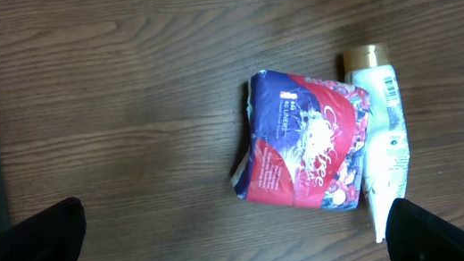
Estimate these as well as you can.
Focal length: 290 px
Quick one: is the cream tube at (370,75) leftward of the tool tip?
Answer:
no
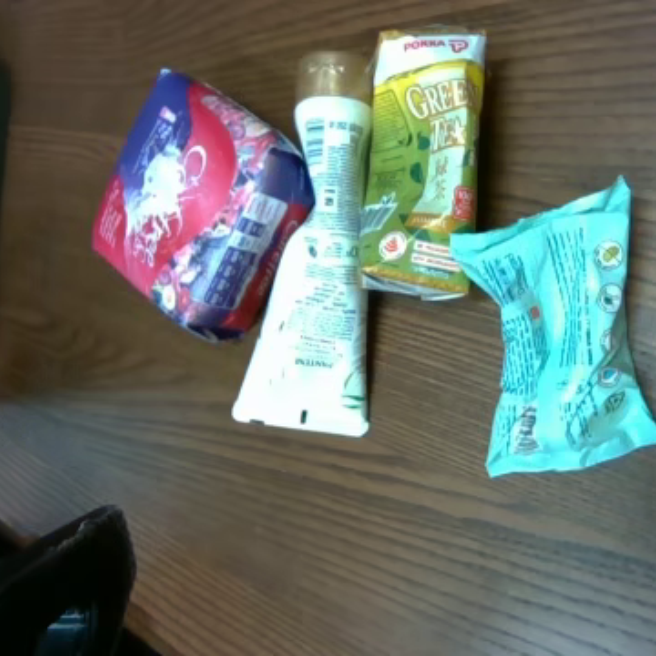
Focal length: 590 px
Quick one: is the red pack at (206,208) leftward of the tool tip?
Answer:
yes
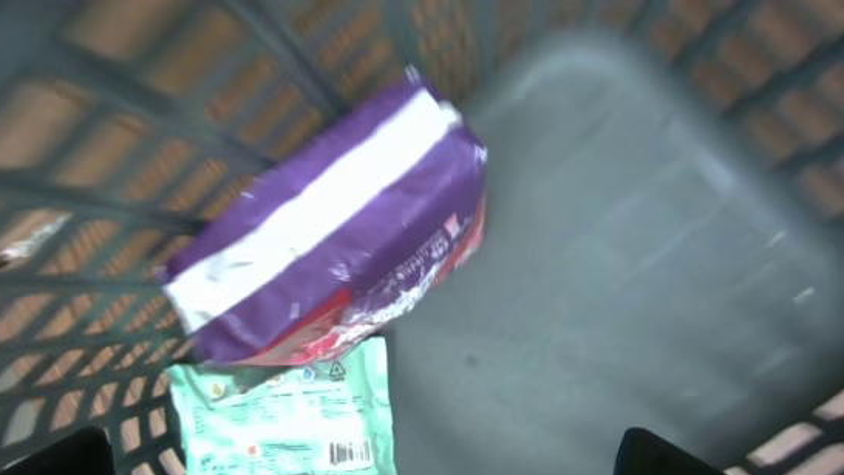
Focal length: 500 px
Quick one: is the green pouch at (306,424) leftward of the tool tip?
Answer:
yes
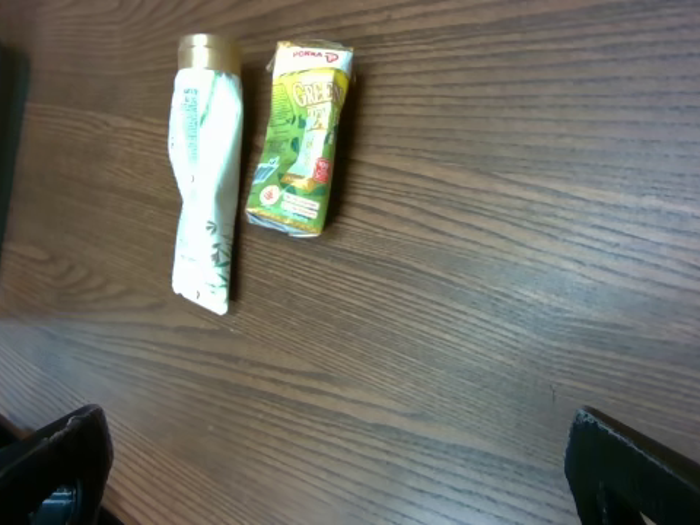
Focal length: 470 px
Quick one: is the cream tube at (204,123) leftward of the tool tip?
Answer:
yes
